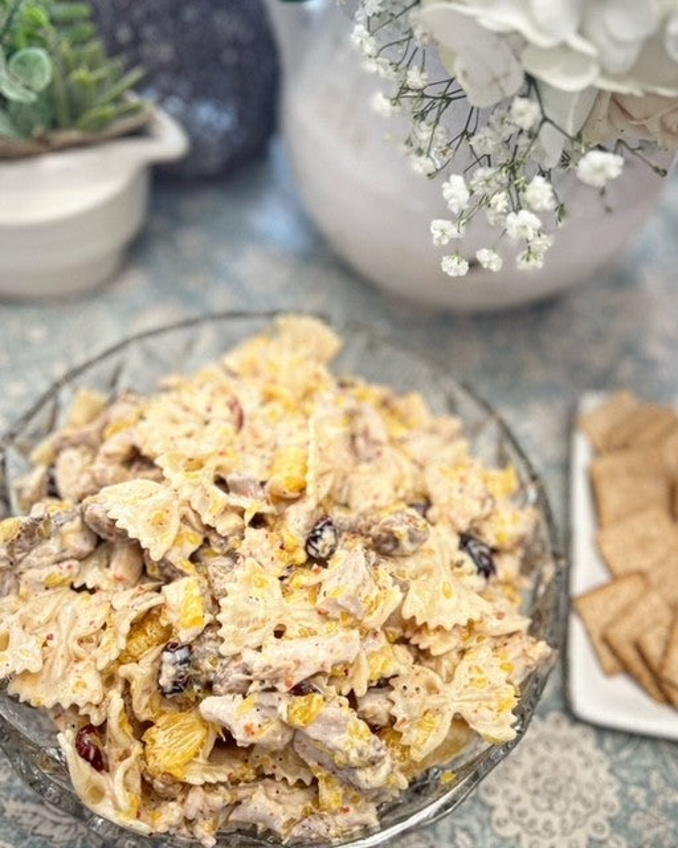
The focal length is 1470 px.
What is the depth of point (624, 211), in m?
0.629
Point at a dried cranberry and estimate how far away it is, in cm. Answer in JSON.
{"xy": [175, 668], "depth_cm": 48.3}
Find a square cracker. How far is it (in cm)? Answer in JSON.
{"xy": [633, 632], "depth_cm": 57.8}
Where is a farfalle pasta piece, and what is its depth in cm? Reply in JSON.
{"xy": [249, 608], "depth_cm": 48.5}
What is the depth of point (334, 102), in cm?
64.1
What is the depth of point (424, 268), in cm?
66.2
